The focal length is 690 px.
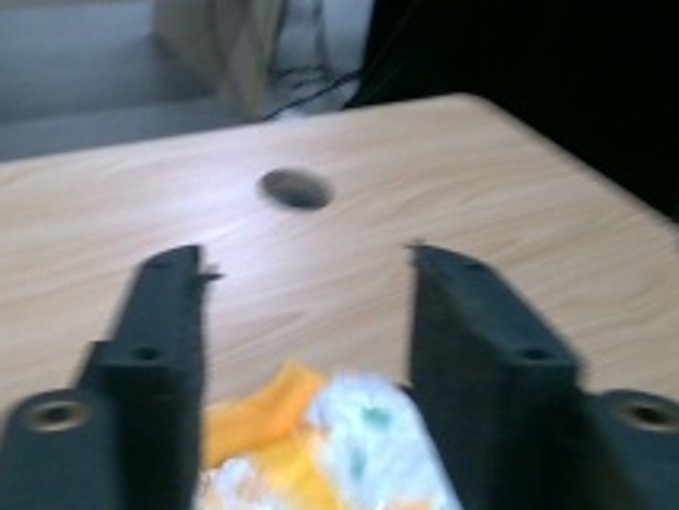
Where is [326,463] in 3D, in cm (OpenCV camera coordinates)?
(-0.6, 8.3, 27.7)

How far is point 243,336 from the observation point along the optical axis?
34.9 centimetres

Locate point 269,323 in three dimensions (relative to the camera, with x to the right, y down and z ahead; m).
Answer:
(-0.037, 0.036, 0.361)

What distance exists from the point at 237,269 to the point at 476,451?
317 millimetres

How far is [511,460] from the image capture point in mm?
78

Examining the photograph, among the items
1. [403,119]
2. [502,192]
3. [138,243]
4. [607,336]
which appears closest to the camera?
[138,243]

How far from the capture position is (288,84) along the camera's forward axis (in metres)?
1.834

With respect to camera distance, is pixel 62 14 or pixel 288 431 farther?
pixel 62 14

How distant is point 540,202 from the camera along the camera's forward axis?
52.5 centimetres

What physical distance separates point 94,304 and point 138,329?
28.3 cm

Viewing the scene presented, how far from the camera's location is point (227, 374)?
0.327 m

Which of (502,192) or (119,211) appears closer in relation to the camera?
(119,211)

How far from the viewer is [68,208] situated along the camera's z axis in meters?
0.396

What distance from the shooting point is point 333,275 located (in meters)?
0.404

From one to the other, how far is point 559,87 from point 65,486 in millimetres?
1216

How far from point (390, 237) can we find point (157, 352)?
379 millimetres

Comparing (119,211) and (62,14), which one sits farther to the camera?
(62,14)

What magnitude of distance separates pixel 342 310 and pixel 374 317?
0.70 inches

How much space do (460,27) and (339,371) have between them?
43.90 inches

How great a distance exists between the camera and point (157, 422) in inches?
2.80

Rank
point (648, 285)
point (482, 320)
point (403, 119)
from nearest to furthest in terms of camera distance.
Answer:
1. point (482, 320)
2. point (648, 285)
3. point (403, 119)

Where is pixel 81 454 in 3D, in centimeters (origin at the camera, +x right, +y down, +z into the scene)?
(-2.3, 1.8, 5.9)

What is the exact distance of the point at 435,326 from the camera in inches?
3.75
